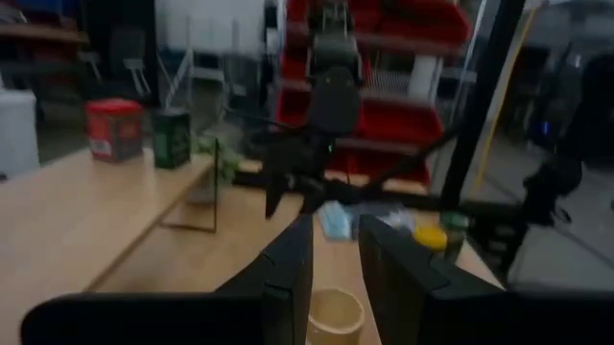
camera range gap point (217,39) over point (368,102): 182cm
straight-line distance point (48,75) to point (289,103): 262cm
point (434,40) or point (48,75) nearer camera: point (434,40)
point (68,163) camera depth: 42cm
